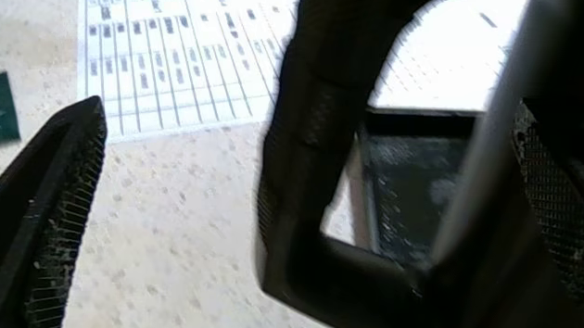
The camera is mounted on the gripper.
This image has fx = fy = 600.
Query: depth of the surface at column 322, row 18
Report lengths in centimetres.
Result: 11 centimetres
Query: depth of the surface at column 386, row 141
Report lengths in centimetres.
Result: 33 centimetres
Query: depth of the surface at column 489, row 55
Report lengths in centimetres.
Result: 40 centimetres
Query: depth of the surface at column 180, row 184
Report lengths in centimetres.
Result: 31 centimetres
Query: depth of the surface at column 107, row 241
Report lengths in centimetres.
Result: 28 centimetres
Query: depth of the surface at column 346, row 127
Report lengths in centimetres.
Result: 13 centimetres
